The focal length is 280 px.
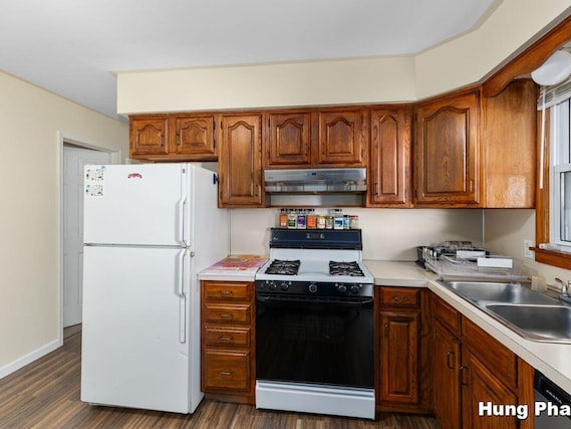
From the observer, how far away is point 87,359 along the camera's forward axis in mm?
2010

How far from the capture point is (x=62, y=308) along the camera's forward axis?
116 inches

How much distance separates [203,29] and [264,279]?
1691mm

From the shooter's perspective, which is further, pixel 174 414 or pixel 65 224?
pixel 65 224

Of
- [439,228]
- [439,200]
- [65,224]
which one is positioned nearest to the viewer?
[439,200]

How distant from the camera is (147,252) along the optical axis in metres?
1.95

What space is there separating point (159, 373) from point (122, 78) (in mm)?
2359

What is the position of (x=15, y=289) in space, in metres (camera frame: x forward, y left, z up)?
(2.45, 2.37, -0.66)

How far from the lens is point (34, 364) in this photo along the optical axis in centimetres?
256

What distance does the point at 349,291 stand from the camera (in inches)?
75.1

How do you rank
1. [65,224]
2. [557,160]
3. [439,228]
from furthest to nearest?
[65,224] → [439,228] → [557,160]

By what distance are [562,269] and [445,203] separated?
0.72m

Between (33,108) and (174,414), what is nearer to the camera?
(174,414)

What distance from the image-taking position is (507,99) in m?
1.87

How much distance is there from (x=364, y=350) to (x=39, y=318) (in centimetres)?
297

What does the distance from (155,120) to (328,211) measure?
1.73 m

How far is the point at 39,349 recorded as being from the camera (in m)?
2.66

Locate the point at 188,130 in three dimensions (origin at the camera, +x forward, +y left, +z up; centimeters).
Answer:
(244, 84, 73)

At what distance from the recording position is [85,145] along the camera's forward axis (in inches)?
124

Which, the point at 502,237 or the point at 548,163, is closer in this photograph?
the point at 548,163

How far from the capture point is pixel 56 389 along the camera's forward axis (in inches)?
87.4

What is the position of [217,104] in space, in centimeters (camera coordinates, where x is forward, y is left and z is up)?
(235, 57, 91)

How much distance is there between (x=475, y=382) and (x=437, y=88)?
6.04 feet
